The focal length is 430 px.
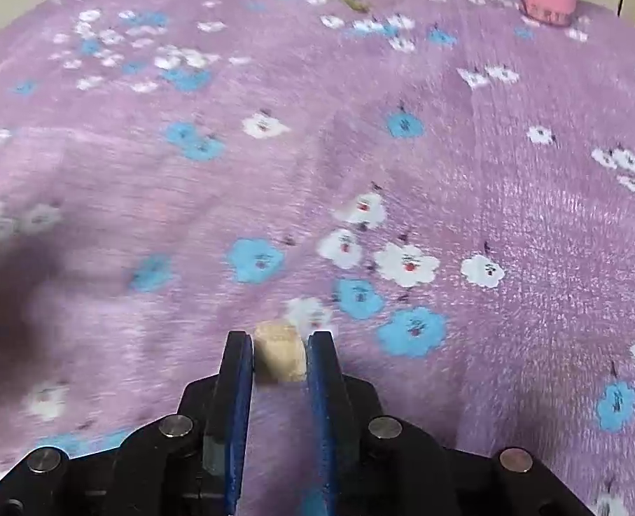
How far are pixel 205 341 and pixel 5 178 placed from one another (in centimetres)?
19.2

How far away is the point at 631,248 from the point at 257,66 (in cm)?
27.1

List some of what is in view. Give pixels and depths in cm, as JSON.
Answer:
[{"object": "pale banana slice", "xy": [279, 360], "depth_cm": 12.1}]

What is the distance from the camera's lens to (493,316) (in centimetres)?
16.1

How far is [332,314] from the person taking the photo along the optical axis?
16.4 cm

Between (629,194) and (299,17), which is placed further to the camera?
(299,17)

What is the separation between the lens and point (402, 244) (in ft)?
0.608

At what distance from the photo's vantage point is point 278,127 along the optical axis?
9.45 inches

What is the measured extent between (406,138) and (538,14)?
29.7 centimetres

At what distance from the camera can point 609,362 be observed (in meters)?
0.144

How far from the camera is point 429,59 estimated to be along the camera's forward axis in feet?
0.968

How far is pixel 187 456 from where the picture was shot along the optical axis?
0.071 metres

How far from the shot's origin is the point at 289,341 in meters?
0.123

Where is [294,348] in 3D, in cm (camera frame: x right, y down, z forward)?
(-0.6, 2.6, 12.3)

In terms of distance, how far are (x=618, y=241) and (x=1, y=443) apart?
0.295 meters

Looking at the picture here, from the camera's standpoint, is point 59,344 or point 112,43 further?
point 112,43

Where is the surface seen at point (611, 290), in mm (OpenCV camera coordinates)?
(137, 17, 165)

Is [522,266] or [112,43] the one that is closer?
[522,266]
